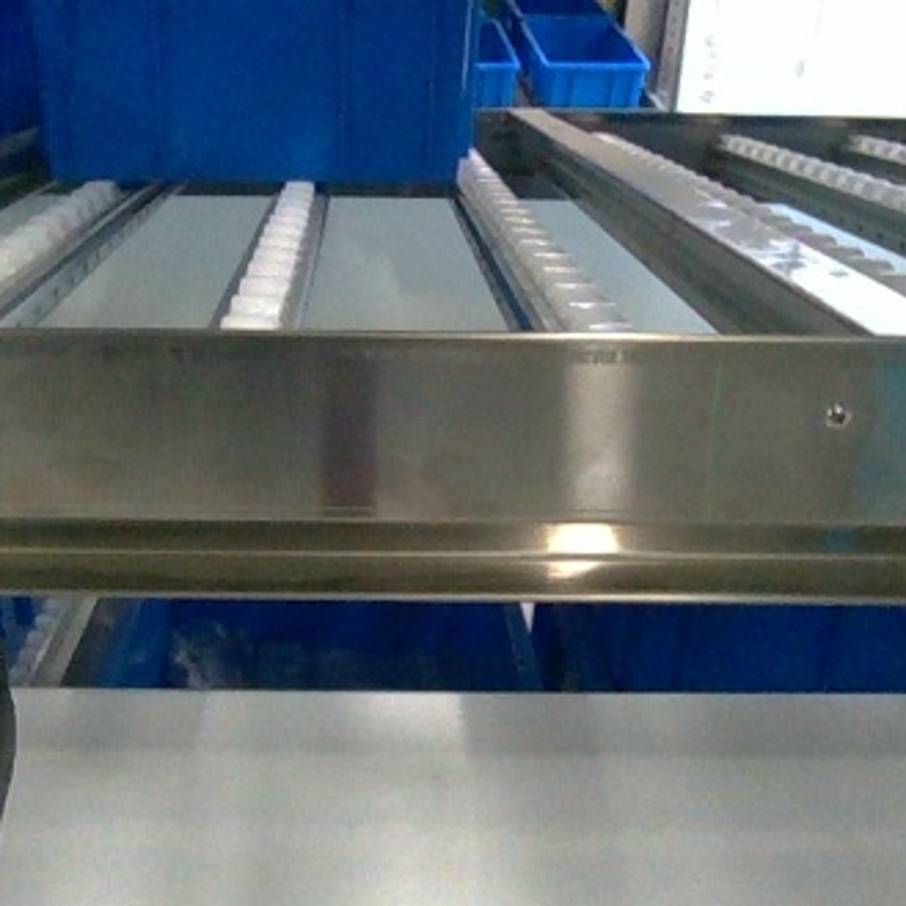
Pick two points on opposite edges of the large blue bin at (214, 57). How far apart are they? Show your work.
Real size ≈ 31.3 cm
Edges: (39, 57), (472, 57)
Size in pixels = 472 − 39 = 433 px
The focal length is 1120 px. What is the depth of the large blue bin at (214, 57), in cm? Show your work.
Distance = focal length × real size ÷ size in pixels = 1120 × 31.3 ÷ 433 = 81.0 cm
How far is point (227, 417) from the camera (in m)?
0.357
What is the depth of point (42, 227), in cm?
66.4
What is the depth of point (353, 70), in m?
0.808
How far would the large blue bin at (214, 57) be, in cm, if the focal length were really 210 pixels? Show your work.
Distance = focal length × real size ÷ size in pixels = 210 × 31.3 ÷ 433 = 15.2 cm
